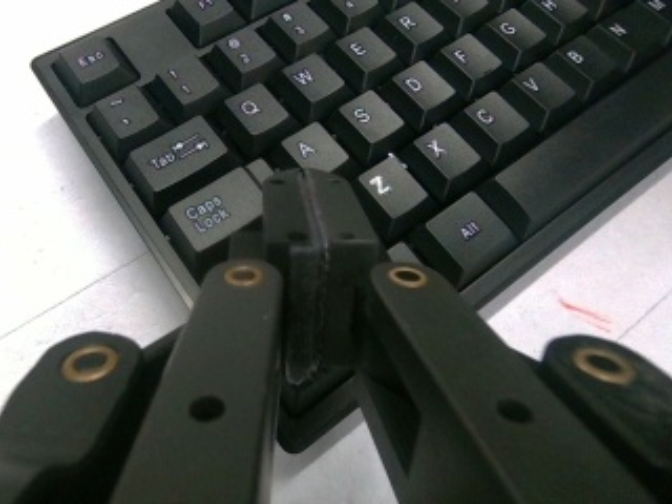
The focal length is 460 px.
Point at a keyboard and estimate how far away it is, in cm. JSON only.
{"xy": [492, 110], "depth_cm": 12.2}
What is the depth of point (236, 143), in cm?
12.1
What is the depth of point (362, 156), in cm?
11.9
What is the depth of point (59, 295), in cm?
12.1
